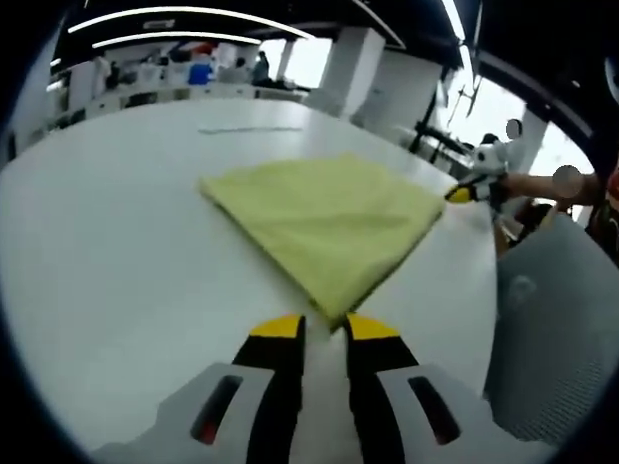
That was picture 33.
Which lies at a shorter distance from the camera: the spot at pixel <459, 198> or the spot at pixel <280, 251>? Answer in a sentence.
The nearer to the camera, of the spot at pixel <459, 198> and the spot at pixel <280, 251>, is the spot at pixel <280, 251>.

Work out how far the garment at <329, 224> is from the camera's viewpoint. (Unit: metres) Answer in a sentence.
The camera is separated from the garment at <329, 224> by 0.199m.

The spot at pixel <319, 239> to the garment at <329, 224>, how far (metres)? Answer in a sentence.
Taking depth into account, the spot at pixel <319, 239> and the garment at <329, 224> are 0.027m apart.

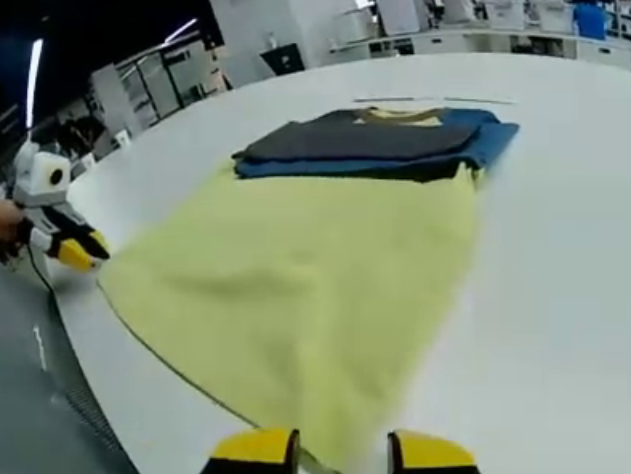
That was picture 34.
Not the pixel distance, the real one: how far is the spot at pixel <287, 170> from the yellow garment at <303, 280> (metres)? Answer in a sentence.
From the spot at pixel <287, 170> to the yellow garment at <303, 280> it is 0.187m.

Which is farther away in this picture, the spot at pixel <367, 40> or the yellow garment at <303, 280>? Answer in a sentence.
In this photo, of the spot at pixel <367, 40> and the yellow garment at <303, 280>, the more distant one is the spot at pixel <367, 40>.

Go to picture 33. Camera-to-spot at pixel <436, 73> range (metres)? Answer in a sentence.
Measured from the camera, the spot at pixel <436, 73> is 2.896m away.

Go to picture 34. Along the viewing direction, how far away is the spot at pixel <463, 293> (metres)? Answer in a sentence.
The spot at pixel <463, 293> appears at a camera distance of 0.170m.

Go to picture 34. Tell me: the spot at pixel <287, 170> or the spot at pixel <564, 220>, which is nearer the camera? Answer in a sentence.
Measured from the camera, the closer of the spot at pixel <287, 170> and the spot at pixel <564, 220> is the spot at pixel <564, 220>.

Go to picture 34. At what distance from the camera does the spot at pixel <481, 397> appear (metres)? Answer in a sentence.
Measured from the camera, the spot at pixel <481, 397> is 0.120m away.

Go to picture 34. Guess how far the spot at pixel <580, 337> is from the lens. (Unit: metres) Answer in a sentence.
The camera sees the spot at pixel <580, 337> at a depth of 0.122m.

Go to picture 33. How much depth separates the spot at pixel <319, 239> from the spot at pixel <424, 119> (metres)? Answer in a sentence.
Subtracting the depth of the spot at pixel <319, 239> from that of the spot at pixel <424, 119> gives 0.677m.

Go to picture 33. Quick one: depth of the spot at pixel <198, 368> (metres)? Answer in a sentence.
The range from the camera to the spot at pixel <198, 368> is 0.090m.

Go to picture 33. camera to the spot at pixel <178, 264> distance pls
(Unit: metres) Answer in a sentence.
From where the picture was taken, the spot at pixel <178, 264> is about 0.139m away.

